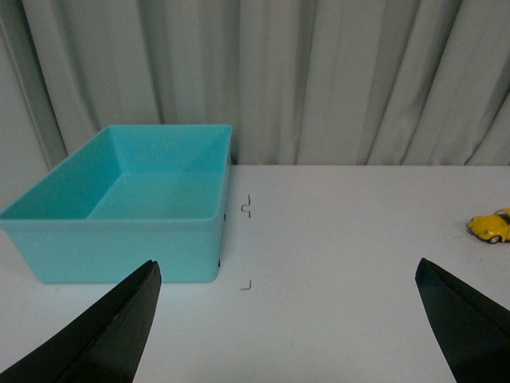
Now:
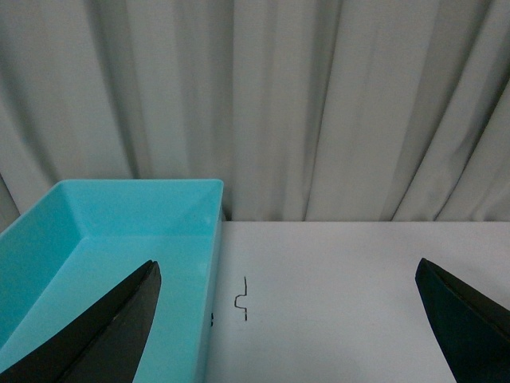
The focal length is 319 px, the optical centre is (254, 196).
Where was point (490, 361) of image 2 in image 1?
on the gripper
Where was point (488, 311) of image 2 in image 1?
on the gripper
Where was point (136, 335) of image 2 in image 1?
on the gripper
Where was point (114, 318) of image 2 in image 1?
on the gripper
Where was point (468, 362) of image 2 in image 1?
on the gripper
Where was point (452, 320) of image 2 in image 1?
on the gripper
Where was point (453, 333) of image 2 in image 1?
on the gripper
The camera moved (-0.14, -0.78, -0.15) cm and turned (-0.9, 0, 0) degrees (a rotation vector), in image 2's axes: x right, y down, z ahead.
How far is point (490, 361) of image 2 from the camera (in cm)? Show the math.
Match in image 1: it moves with the camera, so can't triangulate
Depth by eye ≈ 7.3 cm
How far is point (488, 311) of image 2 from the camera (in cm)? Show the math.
Match in image 1: it moves with the camera, so can't triangulate
Depth by eye ≈ 7.5 cm
